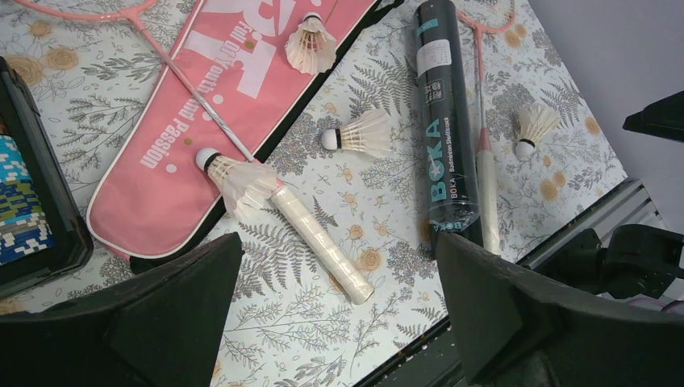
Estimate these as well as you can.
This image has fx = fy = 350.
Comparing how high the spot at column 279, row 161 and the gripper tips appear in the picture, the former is higher.
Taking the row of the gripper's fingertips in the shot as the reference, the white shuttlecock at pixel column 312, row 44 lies above it.
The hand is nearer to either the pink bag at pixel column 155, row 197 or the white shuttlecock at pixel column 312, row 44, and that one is the pink bag.
